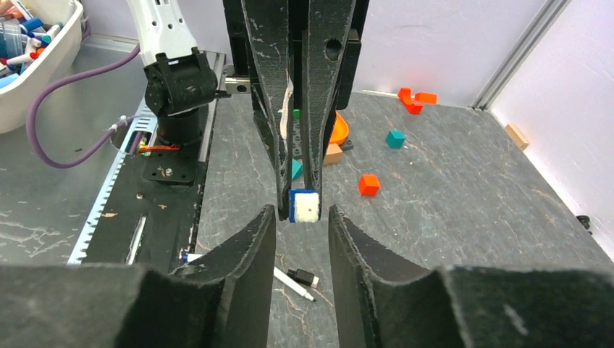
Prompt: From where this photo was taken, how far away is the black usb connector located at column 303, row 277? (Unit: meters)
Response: Looks like 0.387 meters.

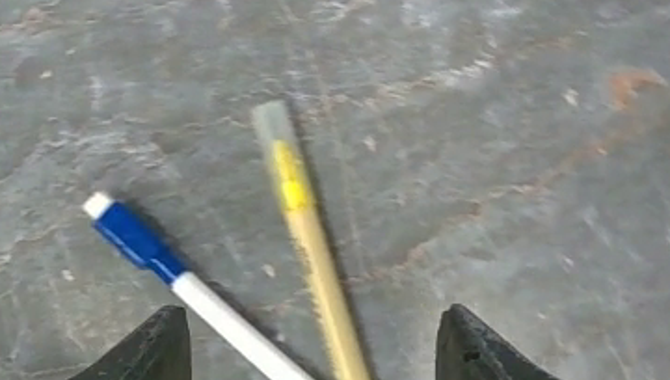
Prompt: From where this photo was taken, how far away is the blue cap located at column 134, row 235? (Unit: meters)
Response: Looks like 0.276 meters.

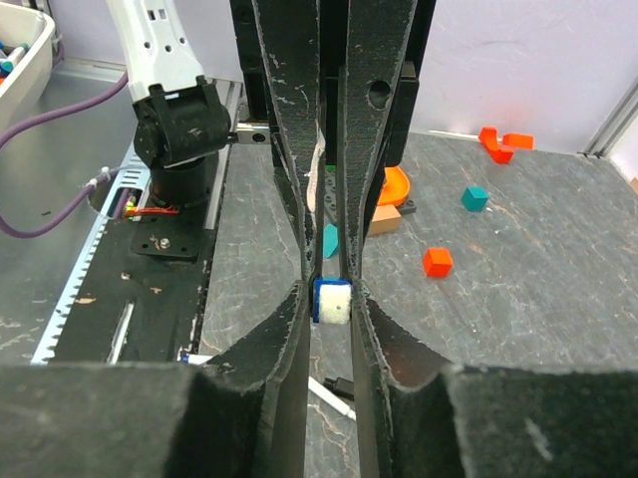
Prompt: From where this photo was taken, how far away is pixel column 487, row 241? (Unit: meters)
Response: Looks like 0.577 meters.

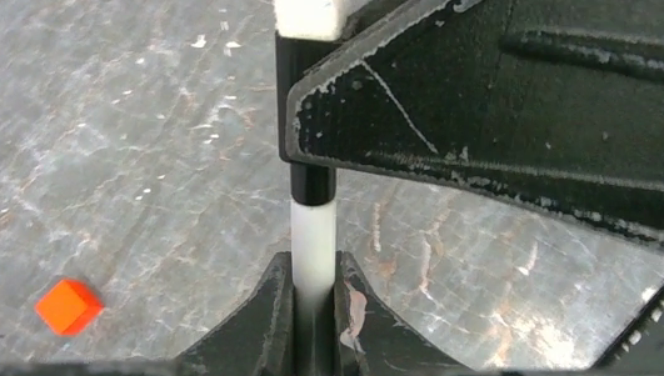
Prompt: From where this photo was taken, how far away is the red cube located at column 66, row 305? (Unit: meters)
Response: Looks like 0.333 meters.

